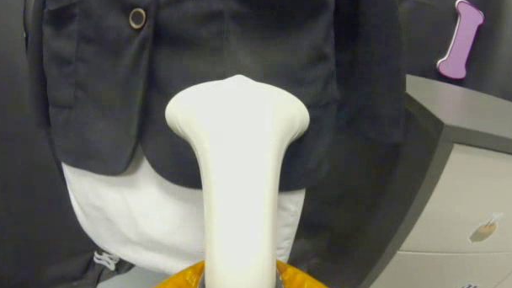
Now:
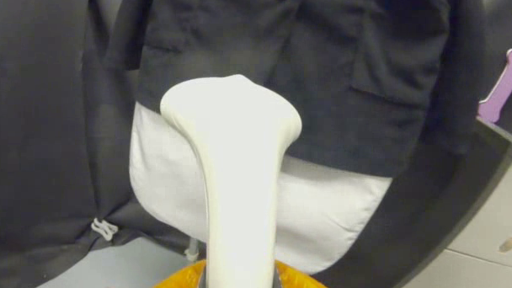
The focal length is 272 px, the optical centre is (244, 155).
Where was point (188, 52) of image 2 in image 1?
[79, 106]
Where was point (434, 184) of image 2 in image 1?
[377, 180]
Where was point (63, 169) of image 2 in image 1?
[50, 212]
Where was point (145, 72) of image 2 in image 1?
[55, 132]
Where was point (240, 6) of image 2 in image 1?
[105, 49]
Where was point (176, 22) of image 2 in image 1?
[63, 78]
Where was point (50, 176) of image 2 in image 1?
[41, 220]
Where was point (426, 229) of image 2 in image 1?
[378, 229]
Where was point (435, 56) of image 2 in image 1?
[320, 40]
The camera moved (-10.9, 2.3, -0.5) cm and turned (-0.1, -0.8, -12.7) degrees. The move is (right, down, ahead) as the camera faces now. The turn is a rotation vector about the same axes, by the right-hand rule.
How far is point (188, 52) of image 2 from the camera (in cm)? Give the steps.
Match in image 1: (79, 106)
Lens distortion: too large to triangulate
Depth ≈ 28.0 cm
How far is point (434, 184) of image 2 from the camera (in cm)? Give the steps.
Match in image 1: (377, 180)
Lens distortion: too large to triangulate
Depth ≈ 31.4 cm
